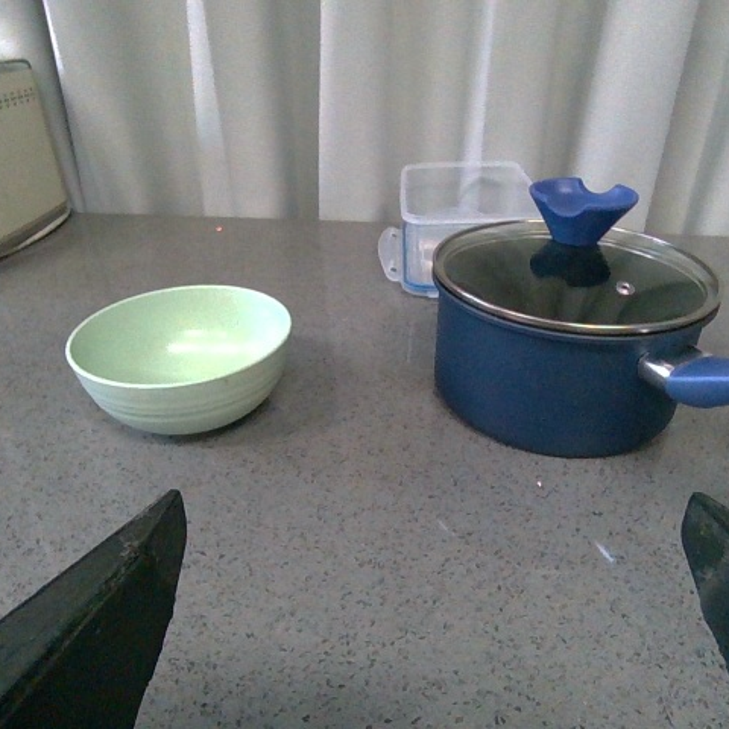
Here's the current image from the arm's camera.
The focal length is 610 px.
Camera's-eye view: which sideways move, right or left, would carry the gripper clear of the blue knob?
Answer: left
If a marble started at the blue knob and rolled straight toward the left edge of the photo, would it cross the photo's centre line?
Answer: yes
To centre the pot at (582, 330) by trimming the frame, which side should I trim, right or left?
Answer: left
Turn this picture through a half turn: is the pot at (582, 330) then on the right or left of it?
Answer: left
